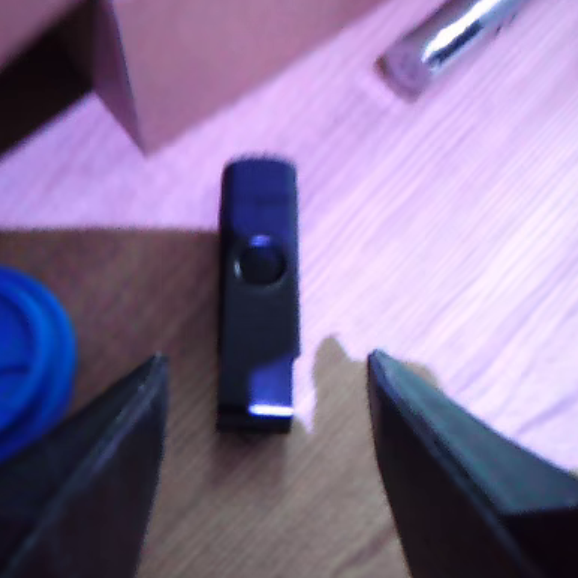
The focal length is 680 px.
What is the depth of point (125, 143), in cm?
18.7
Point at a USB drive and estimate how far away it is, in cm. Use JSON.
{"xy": [258, 294], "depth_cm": 16.0}
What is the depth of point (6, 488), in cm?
8.4
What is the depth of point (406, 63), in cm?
18.5
